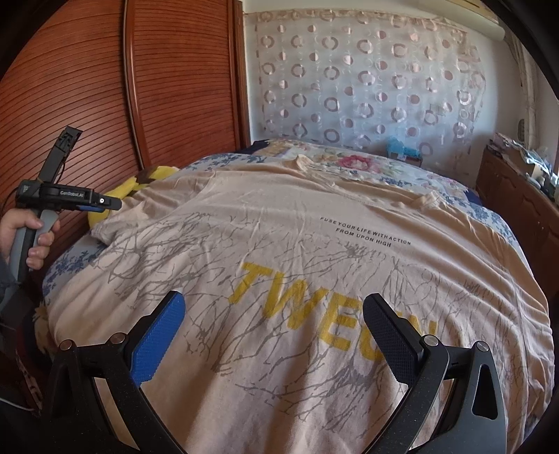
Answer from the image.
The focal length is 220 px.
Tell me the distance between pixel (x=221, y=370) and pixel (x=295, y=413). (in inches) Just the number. 2.2
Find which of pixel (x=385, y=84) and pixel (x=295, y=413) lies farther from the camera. pixel (x=385, y=84)
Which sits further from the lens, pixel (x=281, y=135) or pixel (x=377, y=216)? pixel (x=281, y=135)
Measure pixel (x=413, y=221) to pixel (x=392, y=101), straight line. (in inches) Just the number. 75.0
